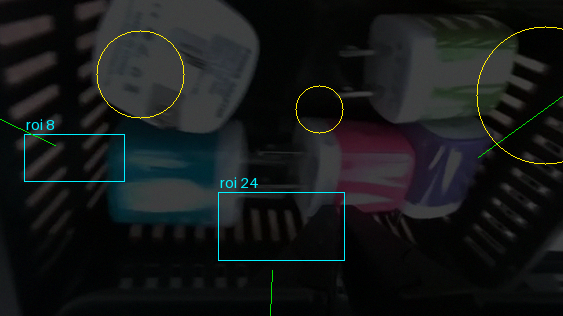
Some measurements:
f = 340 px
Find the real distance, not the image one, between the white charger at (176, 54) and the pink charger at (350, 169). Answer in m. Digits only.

0.061

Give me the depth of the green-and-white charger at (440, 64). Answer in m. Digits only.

0.093

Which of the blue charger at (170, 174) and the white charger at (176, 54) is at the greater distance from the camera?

blue charger

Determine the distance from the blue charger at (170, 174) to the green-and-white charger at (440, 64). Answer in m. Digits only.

0.081

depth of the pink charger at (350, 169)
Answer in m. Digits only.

0.107

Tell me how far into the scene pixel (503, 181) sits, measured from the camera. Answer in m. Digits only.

0.122

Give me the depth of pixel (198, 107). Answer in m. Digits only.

0.081

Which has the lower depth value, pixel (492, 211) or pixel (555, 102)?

pixel (555, 102)

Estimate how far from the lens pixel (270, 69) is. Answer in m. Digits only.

0.113

